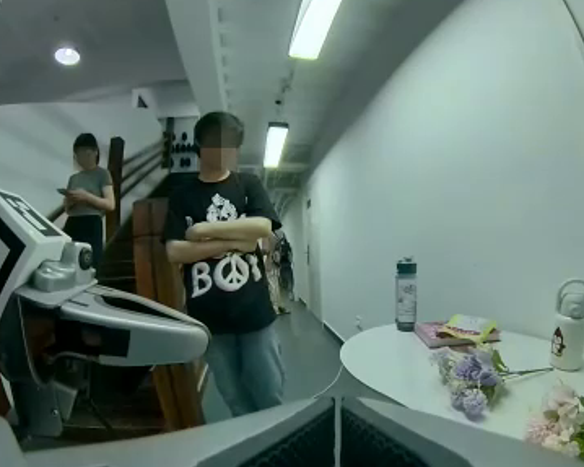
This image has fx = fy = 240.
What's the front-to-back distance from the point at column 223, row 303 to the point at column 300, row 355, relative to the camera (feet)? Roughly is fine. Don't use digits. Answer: Five feet.
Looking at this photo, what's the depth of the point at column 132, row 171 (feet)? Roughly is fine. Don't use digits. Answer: Twelve feet.
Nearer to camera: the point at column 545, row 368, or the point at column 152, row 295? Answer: The point at column 545, row 368.
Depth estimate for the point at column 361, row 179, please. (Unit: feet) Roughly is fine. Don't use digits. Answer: Six feet.
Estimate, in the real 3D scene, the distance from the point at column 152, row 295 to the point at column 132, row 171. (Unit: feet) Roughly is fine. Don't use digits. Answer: Eleven feet.
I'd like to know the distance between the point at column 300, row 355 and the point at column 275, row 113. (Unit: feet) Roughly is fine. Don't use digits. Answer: Nine feet.
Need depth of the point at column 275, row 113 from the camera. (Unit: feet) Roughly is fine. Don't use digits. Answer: Nine feet.
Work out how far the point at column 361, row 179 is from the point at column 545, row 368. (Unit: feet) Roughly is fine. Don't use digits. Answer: Six feet.
